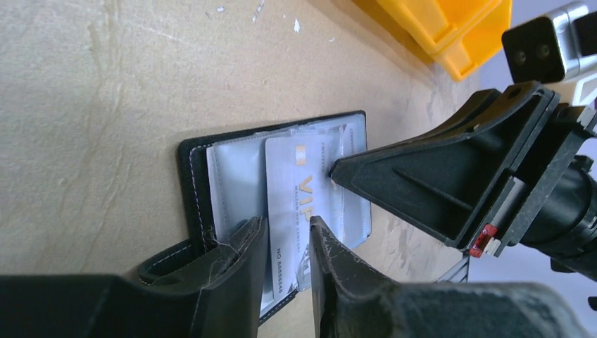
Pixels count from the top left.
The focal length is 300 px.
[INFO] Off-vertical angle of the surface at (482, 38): 23 degrees
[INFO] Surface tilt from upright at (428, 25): 55 degrees
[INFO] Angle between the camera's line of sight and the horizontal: 39 degrees
